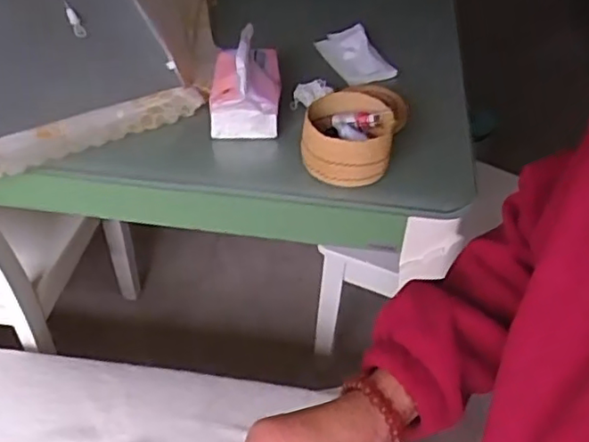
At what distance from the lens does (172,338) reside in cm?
154.4

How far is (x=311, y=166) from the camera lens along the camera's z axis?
0.792 m

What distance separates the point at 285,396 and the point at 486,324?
2.119 ft

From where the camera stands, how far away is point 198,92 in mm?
901

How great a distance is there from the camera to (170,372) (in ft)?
3.325

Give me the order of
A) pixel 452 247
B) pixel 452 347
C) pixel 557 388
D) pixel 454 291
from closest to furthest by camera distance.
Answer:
pixel 557 388 < pixel 452 347 < pixel 454 291 < pixel 452 247

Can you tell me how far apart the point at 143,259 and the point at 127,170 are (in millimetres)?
806

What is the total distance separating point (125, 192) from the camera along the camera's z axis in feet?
2.682

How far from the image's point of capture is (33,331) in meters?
1.095

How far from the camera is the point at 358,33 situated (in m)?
1.042

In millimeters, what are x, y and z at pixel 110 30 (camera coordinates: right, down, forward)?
(-286, -295, 983)

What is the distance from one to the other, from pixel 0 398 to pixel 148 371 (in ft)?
0.706

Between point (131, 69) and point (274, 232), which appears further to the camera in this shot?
point (131, 69)

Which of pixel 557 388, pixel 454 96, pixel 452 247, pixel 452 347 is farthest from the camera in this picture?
pixel 454 96

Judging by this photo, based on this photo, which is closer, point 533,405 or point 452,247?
point 533,405

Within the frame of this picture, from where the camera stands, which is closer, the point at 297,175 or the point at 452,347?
the point at 452,347

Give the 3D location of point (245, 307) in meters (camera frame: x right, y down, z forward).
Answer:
(-0.124, 0.220, 1.594)

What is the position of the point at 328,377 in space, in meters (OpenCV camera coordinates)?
(0.082, 0.375, 1.504)

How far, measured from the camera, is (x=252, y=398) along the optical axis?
0.982 m

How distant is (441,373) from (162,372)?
71.0 cm

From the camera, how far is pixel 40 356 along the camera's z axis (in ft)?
3.420

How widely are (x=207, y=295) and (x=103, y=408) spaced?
0.657m

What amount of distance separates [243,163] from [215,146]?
49 mm
